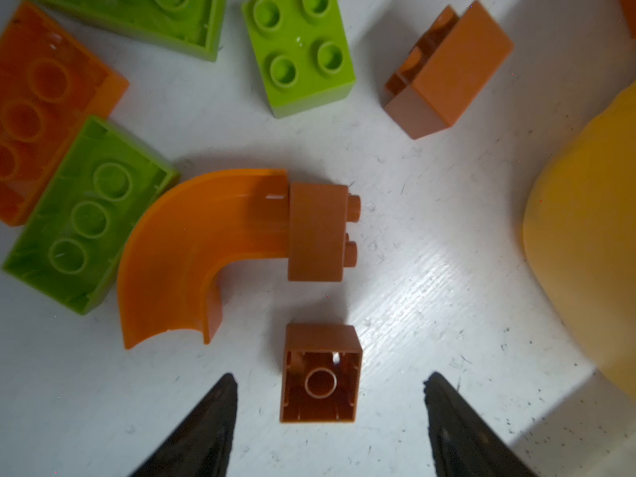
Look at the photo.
**Question:** If columns are counted from the image's right edge, is the brown block at pixel (322, 348)'s column number minus the orange arch's negative or positive? Return JSON.
**Answer:** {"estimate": "negative"}

**Question:** Asked to hand over the left-hand one of the two as seen in the picture, which would you give, the orange arch or the brown block at pixel (322, 348)? Return JSON.
**Answer:** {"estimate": "the orange arch"}

**Question:** After turning the picture upside down, would the brown block at pixel (322, 348) end up nearer the bottom edge than the orange arch? Return JSON.
**Answer:** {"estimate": "no"}

